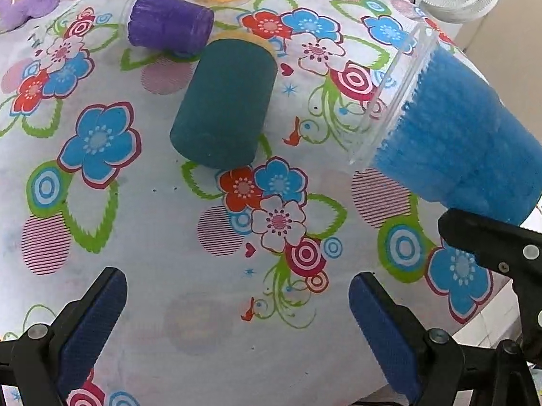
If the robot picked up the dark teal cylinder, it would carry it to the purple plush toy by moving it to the left in the frame.
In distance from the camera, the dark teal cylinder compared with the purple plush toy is closer.
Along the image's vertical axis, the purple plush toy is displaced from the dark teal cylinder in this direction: up.
